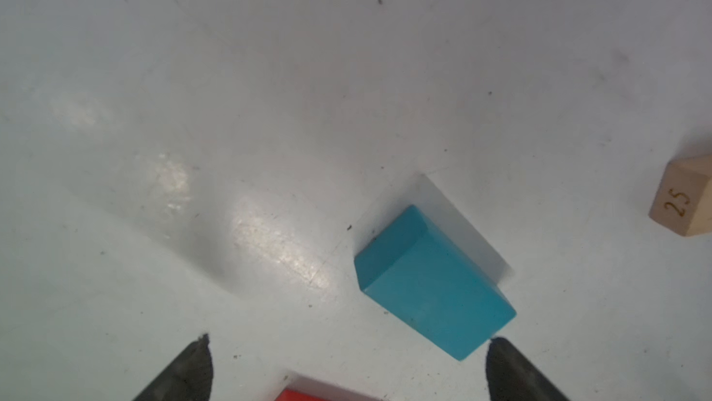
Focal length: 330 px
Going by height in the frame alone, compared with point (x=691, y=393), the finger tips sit higher.
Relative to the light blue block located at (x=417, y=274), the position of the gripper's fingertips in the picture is lower.
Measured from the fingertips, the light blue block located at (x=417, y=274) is 3.5 centimeters away.
